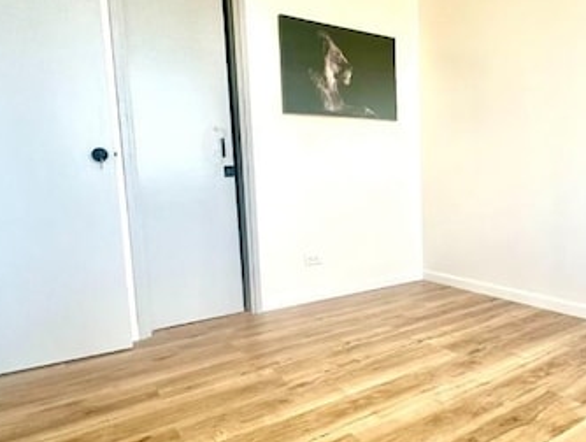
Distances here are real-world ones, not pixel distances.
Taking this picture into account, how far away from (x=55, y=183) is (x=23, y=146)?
0.66 ft

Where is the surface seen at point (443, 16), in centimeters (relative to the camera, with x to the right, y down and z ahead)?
(117, -156, 334)

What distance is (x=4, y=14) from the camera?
235cm

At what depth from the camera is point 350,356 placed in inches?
88.0

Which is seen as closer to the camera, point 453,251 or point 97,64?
point 97,64

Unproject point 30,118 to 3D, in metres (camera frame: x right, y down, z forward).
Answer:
(-1.17, -0.47, 2.41)

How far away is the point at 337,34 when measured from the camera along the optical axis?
3.28 m

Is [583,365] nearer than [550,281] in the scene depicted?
Yes

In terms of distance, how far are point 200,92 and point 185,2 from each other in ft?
1.69

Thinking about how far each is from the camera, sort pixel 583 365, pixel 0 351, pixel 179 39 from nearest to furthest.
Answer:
1. pixel 583 365
2. pixel 0 351
3. pixel 179 39

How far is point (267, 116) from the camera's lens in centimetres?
311

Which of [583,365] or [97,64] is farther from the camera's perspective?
[97,64]

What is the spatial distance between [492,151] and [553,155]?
485mm

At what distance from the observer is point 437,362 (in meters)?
2.07

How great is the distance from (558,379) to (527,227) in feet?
4.23

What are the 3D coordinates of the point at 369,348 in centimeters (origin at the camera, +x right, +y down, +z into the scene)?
(42, 67, 232)

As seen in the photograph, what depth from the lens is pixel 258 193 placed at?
3.10 meters

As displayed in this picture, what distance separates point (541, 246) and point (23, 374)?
9.58 feet

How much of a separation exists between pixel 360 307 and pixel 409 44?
2.15m

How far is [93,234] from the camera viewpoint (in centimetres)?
253

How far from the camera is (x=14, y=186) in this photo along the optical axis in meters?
2.40

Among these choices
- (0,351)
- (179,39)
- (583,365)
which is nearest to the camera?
(583,365)

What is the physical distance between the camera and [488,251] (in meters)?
3.09
